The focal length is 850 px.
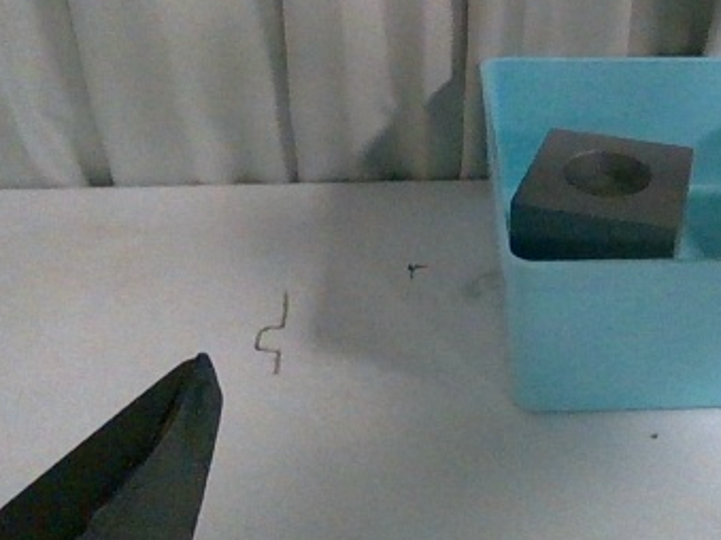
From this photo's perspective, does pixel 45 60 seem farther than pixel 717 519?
Yes

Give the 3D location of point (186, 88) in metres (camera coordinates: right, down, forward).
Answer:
(-0.118, -0.125, 0.590)

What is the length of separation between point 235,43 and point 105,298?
7.20 inches

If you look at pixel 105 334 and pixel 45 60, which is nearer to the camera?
pixel 105 334

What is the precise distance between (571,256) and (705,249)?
0.148 metres

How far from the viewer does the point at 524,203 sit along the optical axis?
44.6 cm

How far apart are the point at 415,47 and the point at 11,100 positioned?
0.905 ft

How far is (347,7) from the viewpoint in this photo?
0.540 metres

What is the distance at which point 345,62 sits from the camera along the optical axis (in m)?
0.567

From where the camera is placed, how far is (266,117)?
0.608 meters

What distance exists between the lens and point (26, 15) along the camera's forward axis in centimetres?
56.7

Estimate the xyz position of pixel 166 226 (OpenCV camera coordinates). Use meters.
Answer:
(-0.131, -0.031, 0.605)

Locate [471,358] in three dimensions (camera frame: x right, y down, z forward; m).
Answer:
(0.063, 0.049, 0.479)

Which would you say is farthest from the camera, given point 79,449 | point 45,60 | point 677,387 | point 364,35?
point 45,60

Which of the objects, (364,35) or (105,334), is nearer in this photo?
(105,334)

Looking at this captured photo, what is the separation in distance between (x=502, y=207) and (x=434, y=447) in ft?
0.406

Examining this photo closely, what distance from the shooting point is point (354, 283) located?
0.540 m

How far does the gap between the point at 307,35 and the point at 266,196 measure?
12.8cm

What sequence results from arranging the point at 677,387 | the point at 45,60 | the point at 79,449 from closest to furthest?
the point at 79,449
the point at 677,387
the point at 45,60

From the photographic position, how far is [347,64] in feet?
1.866

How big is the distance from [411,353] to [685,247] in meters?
0.206

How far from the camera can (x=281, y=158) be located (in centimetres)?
63.2

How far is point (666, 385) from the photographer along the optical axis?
0.420 meters
